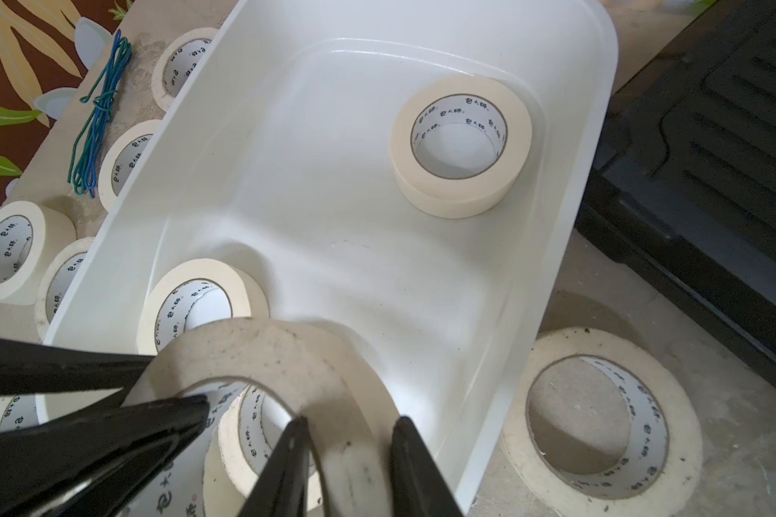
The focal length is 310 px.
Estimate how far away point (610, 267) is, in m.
0.258
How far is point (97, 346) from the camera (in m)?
0.281
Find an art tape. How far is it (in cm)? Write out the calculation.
Position in the image: (183, 54)
Edges: (154, 97), (201, 28)
Size in pixels = sqrt((201 - 154)^2 + (97 - 28)^2) = 83 px
True size: about 10.1 cm
Depth = focal length * true size / size in pixels = 310 * 10.1 / 83 = 37.7 cm
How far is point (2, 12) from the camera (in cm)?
42.3
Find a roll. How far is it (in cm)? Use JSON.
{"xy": [463, 128], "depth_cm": 31.5}
